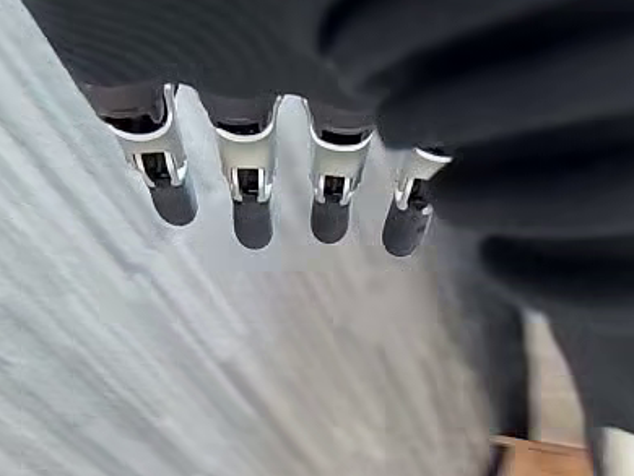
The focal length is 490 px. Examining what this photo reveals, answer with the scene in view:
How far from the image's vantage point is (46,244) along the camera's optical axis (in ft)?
2.029

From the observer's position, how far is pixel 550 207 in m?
0.066

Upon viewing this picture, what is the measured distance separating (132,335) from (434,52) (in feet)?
2.343

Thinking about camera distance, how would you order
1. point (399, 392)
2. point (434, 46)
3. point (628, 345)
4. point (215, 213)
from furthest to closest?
1. point (399, 392)
2. point (215, 213)
3. point (628, 345)
4. point (434, 46)

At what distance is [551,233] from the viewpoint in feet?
0.223

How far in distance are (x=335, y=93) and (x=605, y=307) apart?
5.4 cm

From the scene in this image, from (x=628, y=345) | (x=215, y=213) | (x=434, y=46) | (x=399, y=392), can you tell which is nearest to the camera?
(x=434, y=46)

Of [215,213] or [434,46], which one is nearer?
[434,46]

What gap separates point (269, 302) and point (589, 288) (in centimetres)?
81.5

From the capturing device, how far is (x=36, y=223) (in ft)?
2.007

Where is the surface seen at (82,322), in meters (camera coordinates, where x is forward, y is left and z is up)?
(0.647, 0.307, -0.113)

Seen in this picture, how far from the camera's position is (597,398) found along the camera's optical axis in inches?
3.88

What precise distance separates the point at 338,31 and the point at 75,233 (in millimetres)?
658

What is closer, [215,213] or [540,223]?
[540,223]

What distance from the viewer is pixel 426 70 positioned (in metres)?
0.064

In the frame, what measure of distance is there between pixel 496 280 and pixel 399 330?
1.064 m

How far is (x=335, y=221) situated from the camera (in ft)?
0.581

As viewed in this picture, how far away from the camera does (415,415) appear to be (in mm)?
1158

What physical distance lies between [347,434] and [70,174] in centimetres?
68.7

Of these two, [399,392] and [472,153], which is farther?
[399,392]

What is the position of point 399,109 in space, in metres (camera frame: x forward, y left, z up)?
(0.069, -0.011, 0.017)

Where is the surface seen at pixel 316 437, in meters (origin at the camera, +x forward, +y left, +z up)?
(0.917, 0.005, -0.394)

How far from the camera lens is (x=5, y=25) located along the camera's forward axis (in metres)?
0.606
